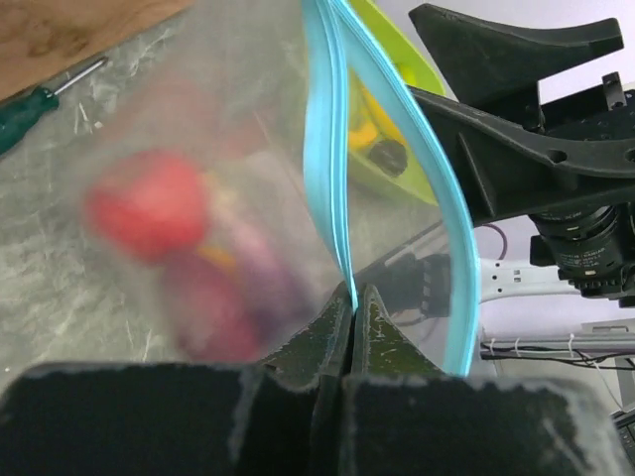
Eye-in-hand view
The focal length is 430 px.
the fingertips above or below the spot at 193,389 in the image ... above
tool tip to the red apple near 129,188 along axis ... 8.2 in
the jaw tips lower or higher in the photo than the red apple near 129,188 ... lower
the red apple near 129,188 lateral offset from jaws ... left by 9.1 in
